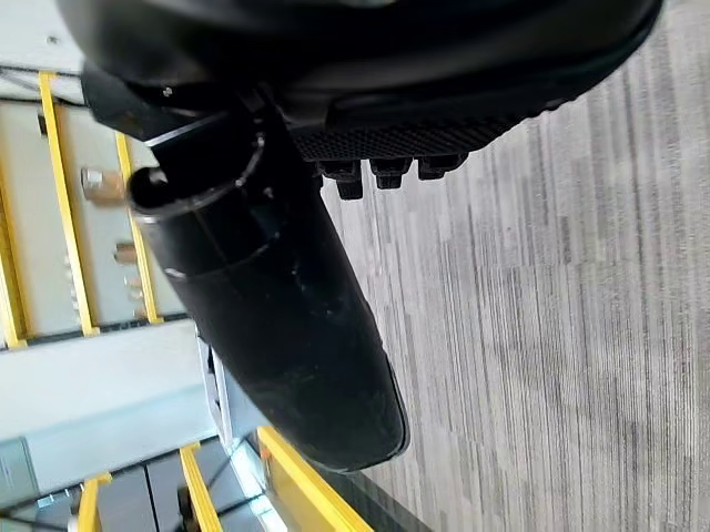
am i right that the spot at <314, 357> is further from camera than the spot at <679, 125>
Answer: No.
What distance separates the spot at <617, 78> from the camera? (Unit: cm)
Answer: About 49.8 centimeters.
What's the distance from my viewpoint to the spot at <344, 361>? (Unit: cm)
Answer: About 6.4 centimeters.
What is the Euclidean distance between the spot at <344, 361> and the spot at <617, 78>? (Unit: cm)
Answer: About 66.6 centimeters.
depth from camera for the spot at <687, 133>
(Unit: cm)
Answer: About 44.2 centimeters.
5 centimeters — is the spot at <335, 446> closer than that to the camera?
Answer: No.
